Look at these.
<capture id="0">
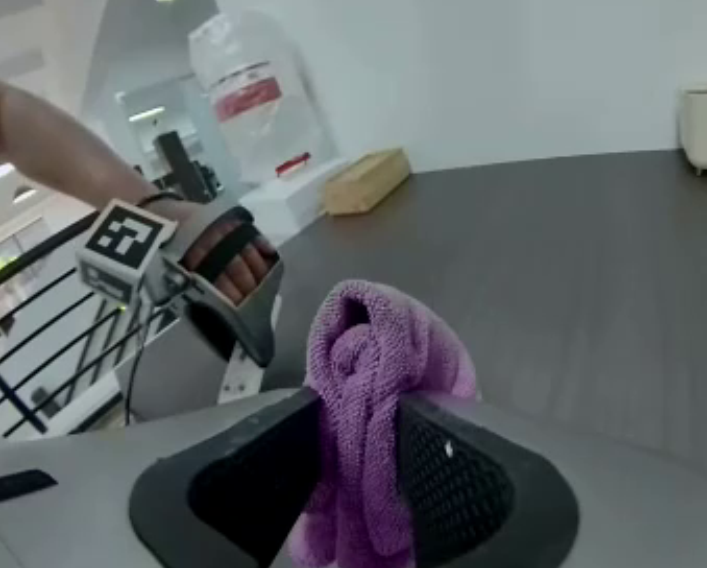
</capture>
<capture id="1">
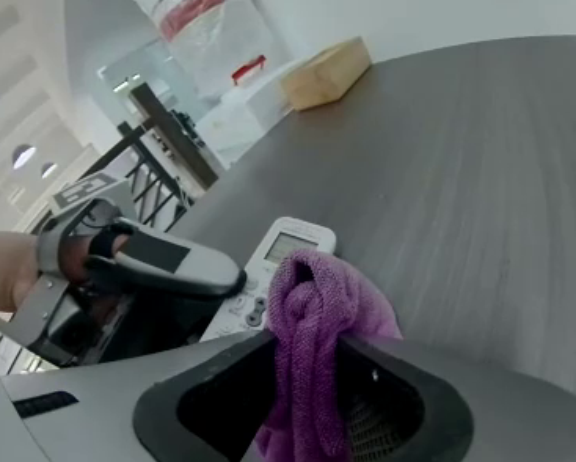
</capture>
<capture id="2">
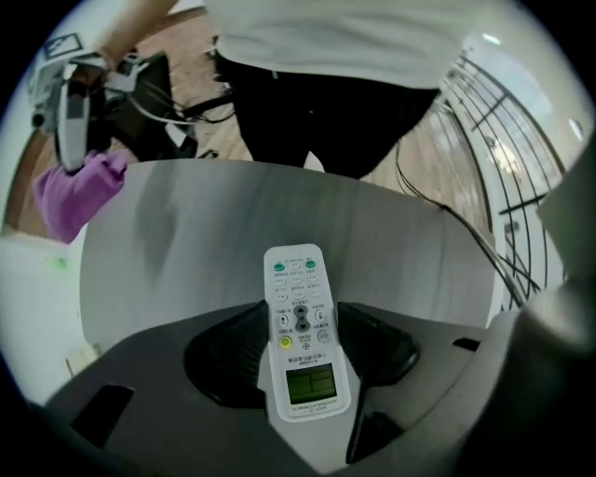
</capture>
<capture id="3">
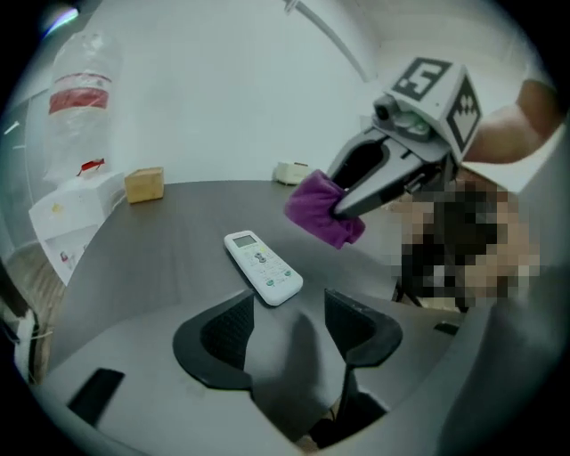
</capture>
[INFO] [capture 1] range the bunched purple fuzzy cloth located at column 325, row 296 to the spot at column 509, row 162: 18.3cm
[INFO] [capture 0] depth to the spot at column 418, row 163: 76.5cm
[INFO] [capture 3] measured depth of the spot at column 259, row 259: 16.6cm
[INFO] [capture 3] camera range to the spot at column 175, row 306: 11.0cm
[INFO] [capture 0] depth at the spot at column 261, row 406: 9.4cm
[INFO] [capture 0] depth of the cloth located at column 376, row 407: 10.3cm
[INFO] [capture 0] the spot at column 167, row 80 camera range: 343.4cm
